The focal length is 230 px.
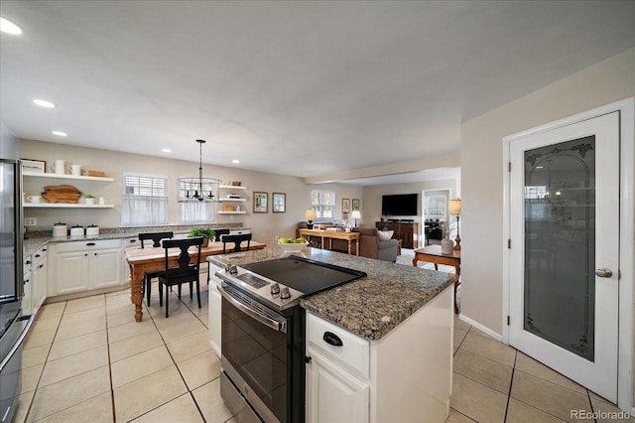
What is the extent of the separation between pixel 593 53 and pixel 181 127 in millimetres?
4037

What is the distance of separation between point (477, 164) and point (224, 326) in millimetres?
3006

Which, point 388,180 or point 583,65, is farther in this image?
point 388,180

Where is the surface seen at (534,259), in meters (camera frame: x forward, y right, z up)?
(2.13, 2.03, -0.45)

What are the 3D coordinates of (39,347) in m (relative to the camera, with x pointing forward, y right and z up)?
(2.21, -2.70, -1.31)

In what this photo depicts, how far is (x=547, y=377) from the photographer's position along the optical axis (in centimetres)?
185

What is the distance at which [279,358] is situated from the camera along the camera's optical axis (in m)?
1.09

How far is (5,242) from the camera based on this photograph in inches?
51.8

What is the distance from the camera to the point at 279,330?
1042 millimetres

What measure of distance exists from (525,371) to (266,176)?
246 inches

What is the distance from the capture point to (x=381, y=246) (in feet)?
17.8

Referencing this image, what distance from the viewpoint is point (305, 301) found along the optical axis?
1075 millimetres

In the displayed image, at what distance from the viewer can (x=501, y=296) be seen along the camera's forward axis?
2.36m

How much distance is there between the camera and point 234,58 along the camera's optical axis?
1.66m

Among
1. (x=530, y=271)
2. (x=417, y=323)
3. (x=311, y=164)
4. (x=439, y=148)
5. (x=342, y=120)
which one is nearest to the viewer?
(x=417, y=323)

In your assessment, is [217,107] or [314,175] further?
[314,175]

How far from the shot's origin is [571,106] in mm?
1854

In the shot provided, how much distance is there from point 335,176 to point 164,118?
15.0 ft

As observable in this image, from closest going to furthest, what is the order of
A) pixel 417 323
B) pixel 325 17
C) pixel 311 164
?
pixel 417 323 → pixel 325 17 → pixel 311 164

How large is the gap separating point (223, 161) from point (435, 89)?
176 inches

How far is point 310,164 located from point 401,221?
4.76m

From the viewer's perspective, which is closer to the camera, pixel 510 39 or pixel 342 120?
pixel 510 39

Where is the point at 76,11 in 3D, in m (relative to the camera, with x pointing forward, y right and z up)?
(1.26, -1.33, 1.11)
